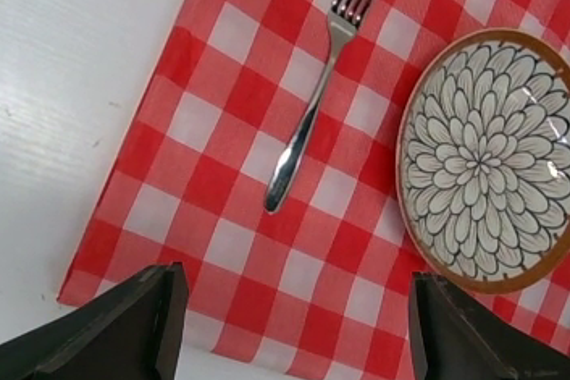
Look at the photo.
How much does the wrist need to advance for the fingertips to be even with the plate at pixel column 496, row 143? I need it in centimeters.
29.5 cm
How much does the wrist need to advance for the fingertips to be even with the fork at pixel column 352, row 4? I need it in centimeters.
32.2 cm
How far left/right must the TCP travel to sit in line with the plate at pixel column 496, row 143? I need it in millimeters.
150 mm right
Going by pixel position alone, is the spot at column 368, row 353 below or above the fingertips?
below
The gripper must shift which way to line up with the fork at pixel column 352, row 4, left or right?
right
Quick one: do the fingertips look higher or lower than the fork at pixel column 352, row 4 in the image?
lower
